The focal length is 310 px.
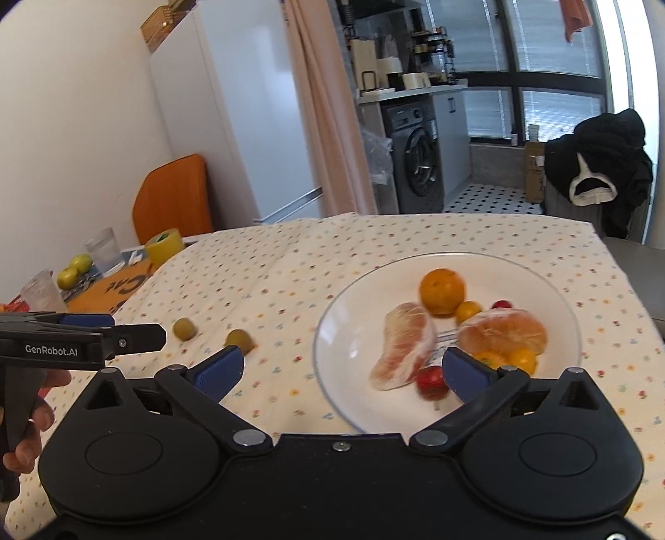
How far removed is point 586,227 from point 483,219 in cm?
16.8

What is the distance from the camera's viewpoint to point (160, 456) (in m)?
0.04

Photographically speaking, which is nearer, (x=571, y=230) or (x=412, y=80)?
(x=571, y=230)

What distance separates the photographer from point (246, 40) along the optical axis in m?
0.81

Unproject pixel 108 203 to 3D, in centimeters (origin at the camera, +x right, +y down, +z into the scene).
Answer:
(-99.6, -30.3, 102.4)

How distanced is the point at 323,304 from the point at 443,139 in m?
2.05

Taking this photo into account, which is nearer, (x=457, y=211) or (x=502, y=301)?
(x=502, y=301)

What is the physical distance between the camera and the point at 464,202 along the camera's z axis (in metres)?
2.21

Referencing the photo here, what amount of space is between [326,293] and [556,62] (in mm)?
2628

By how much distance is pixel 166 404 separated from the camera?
7.2 centimetres

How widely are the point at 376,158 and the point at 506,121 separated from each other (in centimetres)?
159.2

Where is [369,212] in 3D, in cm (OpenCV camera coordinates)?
(12.5, -28.1, 138.6)

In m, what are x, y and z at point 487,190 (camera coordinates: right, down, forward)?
(1.219, -0.709, 2.325)

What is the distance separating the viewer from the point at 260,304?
1.165 feet

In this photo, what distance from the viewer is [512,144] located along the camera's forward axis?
2131mm

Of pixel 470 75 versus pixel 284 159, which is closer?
pixel 284 159

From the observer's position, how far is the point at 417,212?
184.2 cm

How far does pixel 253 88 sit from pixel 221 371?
1066 millimetres

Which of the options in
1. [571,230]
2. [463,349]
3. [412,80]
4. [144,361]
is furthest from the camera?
[412,80]

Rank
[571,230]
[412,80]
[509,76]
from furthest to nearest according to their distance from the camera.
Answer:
[509,76], [412,80], [571,230]

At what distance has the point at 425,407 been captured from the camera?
0.20 m

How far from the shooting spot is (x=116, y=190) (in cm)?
103.9

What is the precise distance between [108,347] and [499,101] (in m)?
2.84
